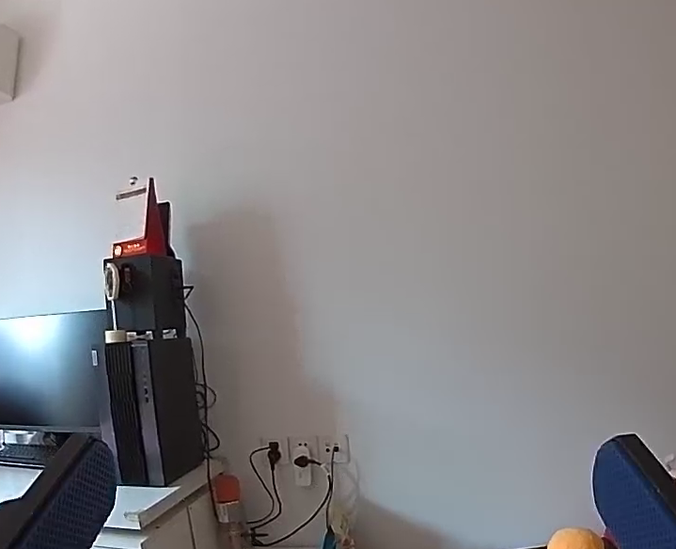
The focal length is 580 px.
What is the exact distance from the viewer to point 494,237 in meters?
1.60

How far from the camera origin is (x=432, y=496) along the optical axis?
155.3 cm

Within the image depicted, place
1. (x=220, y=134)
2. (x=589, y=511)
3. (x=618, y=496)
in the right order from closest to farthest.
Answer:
1. (x=618, y=496)
2. (x=589, y=511)
3. (x=220, y=134)

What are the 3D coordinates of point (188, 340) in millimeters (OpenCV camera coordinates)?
(-420, 186, 1586)

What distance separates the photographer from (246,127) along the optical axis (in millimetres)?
1753

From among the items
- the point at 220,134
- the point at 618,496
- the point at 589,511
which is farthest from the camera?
the point at 220,134

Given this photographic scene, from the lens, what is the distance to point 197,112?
5.859ft

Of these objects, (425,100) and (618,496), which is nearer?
(618,496)

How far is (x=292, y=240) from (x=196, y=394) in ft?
1.79

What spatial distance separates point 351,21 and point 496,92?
0.52m

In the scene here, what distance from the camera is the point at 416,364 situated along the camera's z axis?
159.9 centimetres

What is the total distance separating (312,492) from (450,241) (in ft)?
2.69

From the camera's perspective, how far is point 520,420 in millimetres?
1537

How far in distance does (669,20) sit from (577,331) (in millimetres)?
1107

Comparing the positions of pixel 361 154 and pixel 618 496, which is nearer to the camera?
pixel 618 496

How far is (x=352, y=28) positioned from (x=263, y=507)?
1495 millimetres

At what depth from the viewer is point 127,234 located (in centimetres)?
148.9

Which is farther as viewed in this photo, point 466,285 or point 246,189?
point 246,189

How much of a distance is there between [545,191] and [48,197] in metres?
1.64

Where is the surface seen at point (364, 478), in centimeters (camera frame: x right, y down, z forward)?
(7.3, 58.5, 158.7)

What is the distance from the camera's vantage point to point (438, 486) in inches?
61.14

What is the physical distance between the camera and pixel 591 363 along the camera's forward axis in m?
1.52

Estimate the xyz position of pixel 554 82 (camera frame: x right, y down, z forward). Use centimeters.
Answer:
(66.1, -59.0, 162.3)
